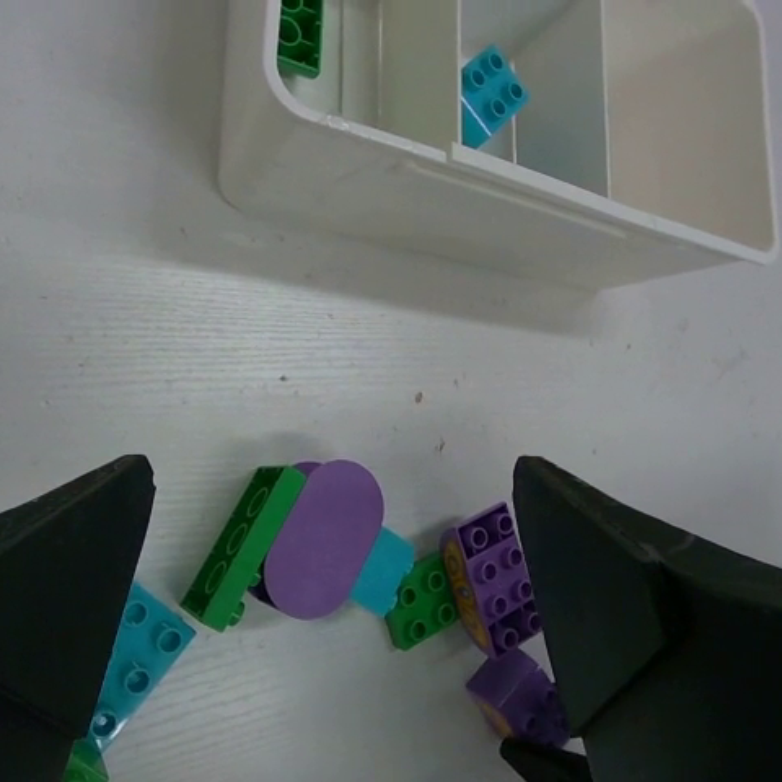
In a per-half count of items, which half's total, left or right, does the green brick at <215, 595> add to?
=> left
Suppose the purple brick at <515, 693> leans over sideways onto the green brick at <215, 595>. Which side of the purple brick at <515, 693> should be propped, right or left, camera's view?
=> left
